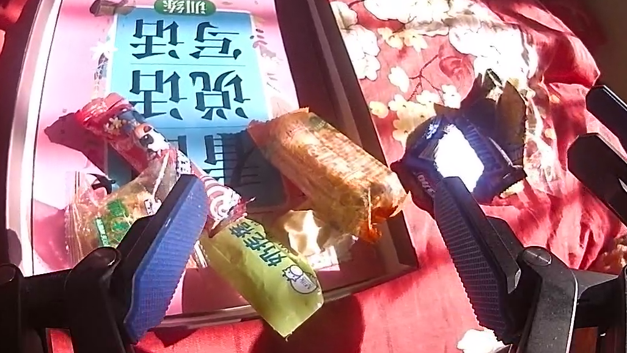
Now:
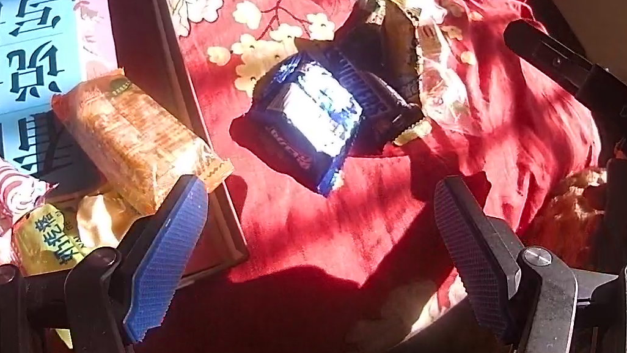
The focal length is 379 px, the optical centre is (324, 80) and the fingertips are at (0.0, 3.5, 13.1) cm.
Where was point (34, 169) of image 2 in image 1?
[221, 182]
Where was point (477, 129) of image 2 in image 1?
[558, 191]
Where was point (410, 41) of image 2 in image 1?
[521, 116]
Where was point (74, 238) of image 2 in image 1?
[279, 245]
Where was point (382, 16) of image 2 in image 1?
[498, 94]
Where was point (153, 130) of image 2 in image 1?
[357, 163]
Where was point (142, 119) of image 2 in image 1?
[345, 153]
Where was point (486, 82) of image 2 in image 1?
[563, 155]
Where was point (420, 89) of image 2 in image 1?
[524, 155]
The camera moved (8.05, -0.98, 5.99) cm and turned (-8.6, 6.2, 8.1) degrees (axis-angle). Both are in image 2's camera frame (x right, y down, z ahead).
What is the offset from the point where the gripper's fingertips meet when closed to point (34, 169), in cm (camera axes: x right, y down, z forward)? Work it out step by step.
Same point in image 1: (221, 182)
Lens distortion: too large to triangulate
Estimated depth ≈ 16.0 cm
Right of the camera ≈ -16.1 cm
Down from the camera ≈ 4.9 cm
From the fingertips = (right, down, depth) − fingertips = (-16.1, 4.9, 16.0) − (0.0, 3.5, 13.1) = (-16.1, 1.4, 2.9) cm
Is that point where the fingertips would close? no
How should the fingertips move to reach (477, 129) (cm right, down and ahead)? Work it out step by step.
Same point in image 1: (558, 191)
Lens distortion: too large to triangulate
Estimated depth ≈ 28.5 cm
Right of the camera ≈ 12.3 cm
Down from the camera ≈ 3.9 cm
From the fingertips = (right, down, depth) − fingertips = (12.3, 3.9, 28.5) − (0.0, 3.5, 13.1) = (12.3, 0.4, 15.4) cm
Is that point where the fingertips would close? no
